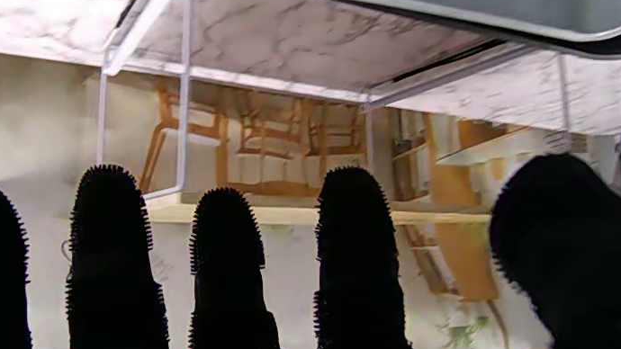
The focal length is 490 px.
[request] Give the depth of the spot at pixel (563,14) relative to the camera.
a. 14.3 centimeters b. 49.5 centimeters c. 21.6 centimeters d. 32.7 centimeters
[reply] d. 32.7 centimeters
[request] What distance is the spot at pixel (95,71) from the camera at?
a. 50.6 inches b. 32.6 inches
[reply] b. 32.6 inches
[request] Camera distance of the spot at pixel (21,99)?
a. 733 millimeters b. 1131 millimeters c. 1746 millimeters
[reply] a. 733 millimeters
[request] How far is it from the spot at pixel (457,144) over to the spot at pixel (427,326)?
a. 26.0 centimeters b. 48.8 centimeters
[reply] b. 48.8 centimeters
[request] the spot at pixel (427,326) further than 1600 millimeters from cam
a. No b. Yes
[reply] a. No
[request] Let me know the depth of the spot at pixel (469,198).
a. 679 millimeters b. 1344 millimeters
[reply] b. 1344 millimeters
